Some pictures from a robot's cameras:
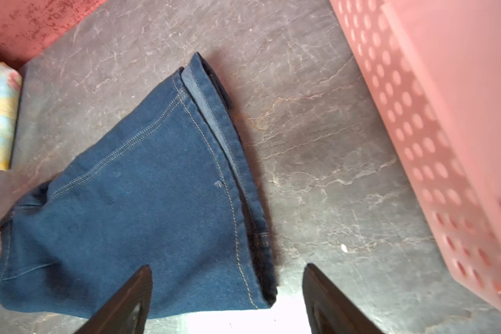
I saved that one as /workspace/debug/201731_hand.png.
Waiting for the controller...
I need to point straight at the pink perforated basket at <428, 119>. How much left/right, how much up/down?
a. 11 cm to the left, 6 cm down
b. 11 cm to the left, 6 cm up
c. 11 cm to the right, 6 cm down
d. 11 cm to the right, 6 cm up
d. 11 cm to the right, 6 cm up
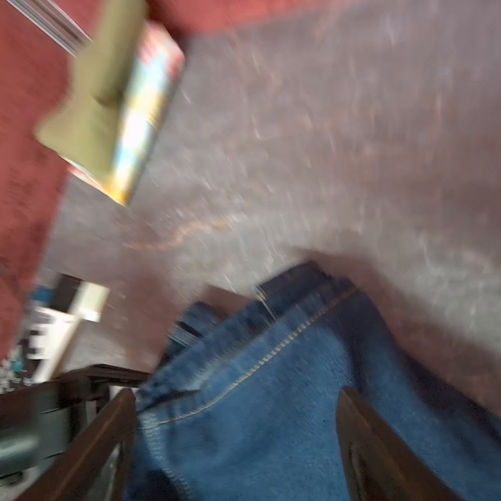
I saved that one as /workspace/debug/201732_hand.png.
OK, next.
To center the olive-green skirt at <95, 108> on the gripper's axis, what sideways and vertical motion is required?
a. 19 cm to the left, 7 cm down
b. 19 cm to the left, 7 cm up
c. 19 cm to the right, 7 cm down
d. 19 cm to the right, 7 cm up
b. 19 cm to the left, 7 cm up
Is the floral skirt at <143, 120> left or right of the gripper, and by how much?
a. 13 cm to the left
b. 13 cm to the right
a. 13 cm to the left
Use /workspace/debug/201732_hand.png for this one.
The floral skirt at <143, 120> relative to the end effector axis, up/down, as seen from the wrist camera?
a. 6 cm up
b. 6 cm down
a. 6 cm up
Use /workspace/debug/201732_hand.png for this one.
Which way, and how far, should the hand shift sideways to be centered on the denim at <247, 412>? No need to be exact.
1 cm to the right
